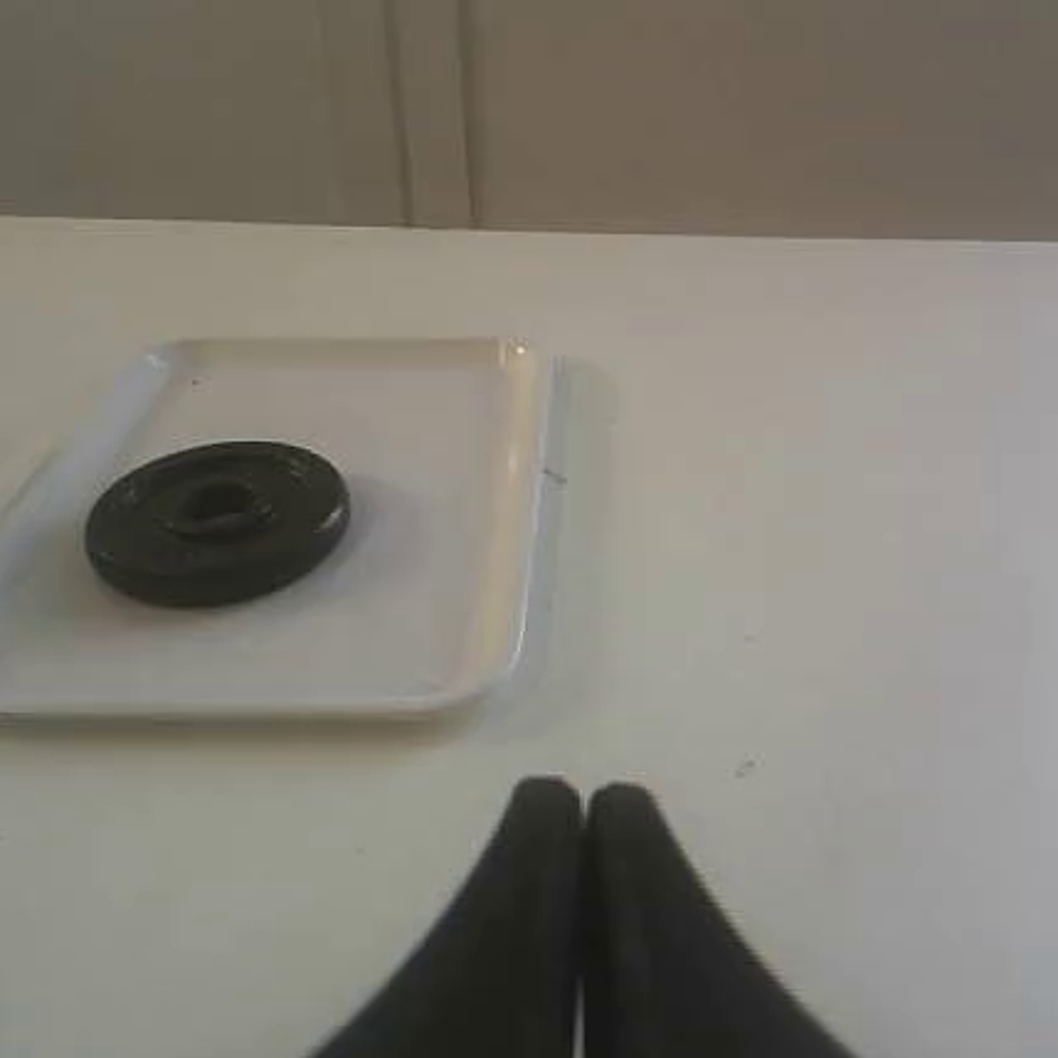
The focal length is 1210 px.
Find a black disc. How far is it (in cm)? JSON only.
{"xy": [218, 524], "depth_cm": 41.9}
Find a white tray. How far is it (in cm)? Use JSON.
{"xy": [403, 627], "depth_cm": 39.5}
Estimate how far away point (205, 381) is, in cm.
55.0
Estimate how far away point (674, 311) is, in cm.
59.7
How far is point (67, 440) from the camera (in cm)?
49.7
